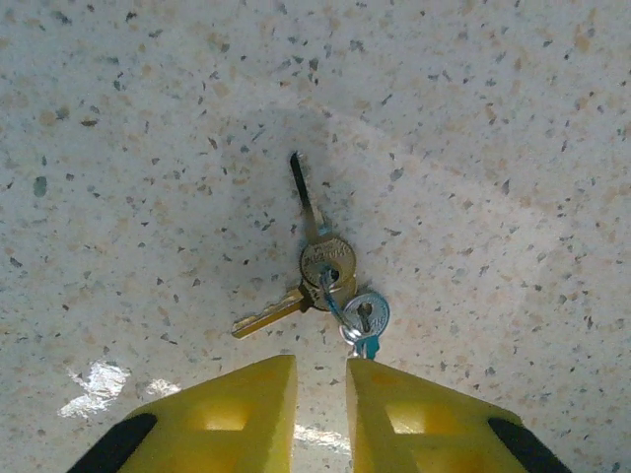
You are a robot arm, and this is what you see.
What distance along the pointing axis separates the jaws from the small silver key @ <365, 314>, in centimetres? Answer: about 2 centimetres
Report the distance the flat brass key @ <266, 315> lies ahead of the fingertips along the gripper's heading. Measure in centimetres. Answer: about 2 centimetres
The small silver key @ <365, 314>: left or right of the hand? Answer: right
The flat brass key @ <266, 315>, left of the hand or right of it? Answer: left
